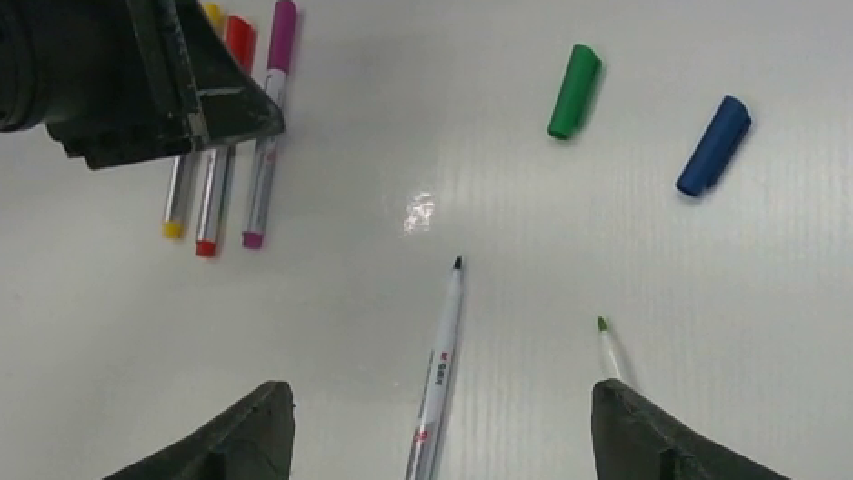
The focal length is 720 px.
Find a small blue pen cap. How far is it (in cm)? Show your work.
Position in the image: (732, 120)
Edges: (690, 194), (741, 104)
Size in the image = sqrt((741 - 690)^2 + (194 - 104)^2) = 103 px
Actual size: about 4.1 cm
Distance = focal length * actual size / size in the image = 720 * 4.1 / 103 = 28.7 cm
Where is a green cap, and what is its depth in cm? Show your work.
Position in the image: (577, 88)
Edges: (562, 138), (590, 48)
Size in the image = sqrt((590 - 562)^2 + (138 - 48)^2) = 94 px
Actual size: about 4.2 cm
Distance = focal length * actual size / size in the image = 720 * 4.2 / 94 = 32.2 cm
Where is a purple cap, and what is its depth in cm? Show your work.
Position in the image: (282, 33)
Edges: (279, 69), (287, 0)
Size in the image = sqrt((287 - 279)^2 + (69 - 0)^2) = 69 px
Actual size: about 4.0 cm
Distance = focal length * actual size / size in the image = 720 * 4.0 / 69 = 41.7 cm
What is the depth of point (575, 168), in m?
0.318
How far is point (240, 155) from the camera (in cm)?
39.6
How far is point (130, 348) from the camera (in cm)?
40.2
